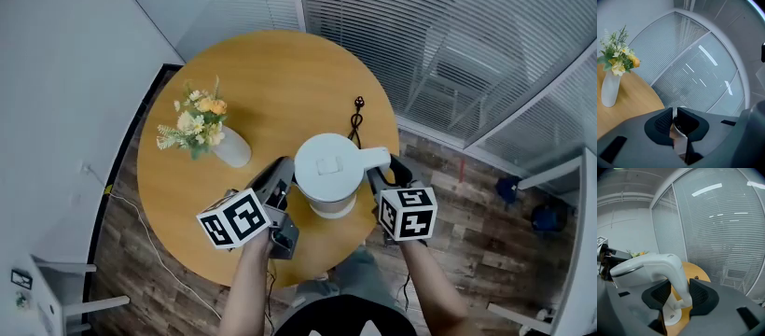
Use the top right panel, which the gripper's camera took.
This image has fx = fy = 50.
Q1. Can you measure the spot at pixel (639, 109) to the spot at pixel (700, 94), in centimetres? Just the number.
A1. 85

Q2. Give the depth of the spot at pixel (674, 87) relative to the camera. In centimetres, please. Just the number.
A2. 77

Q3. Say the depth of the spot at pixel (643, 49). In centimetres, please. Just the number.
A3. 60

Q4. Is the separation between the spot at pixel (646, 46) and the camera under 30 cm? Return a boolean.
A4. false

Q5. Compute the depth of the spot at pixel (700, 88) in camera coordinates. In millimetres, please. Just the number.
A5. 817

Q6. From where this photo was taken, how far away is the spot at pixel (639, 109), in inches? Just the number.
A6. 11

